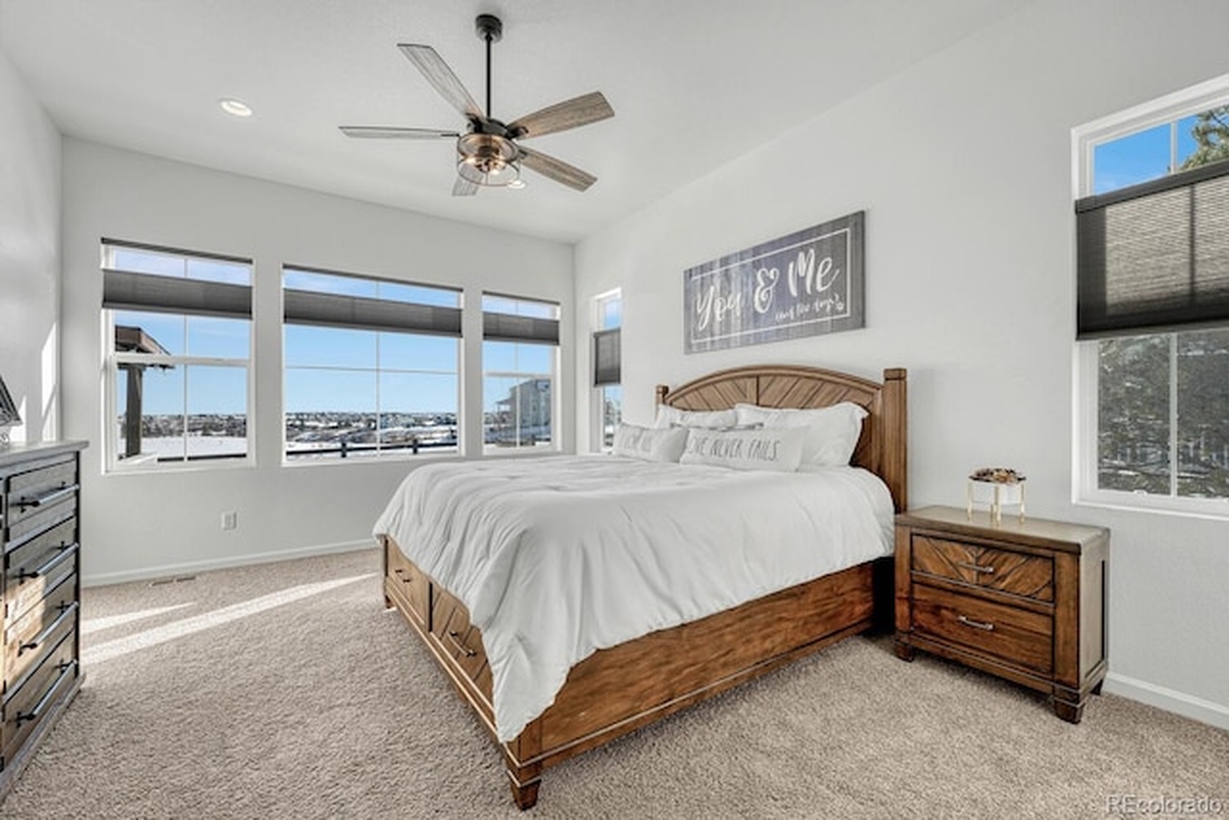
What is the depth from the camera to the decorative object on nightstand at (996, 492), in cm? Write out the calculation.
Edge pixels: (966, 495), (1025, 495)
Real size parallel to the image plane ≈ 27.6 cm
Apparent size = 1025 - 966 = 59 px
Focal length ≈ 530 px
Distance from the camera = focal length * real size / apparent size = 530 * 27.6 / 59 = 247.9 cm
